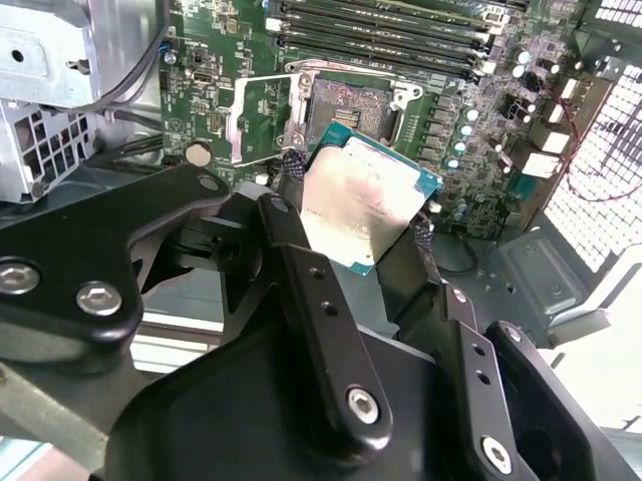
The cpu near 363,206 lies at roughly 142 millimeters from the camera.
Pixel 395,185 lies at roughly 142 millimeters from the camera.
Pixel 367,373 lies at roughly 69 millimeters from the camera.
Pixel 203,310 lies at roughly 236 millimeters from the camera.
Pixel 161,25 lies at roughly 260 millimeters from the camera.
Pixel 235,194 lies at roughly 117 millimeters from the camera.
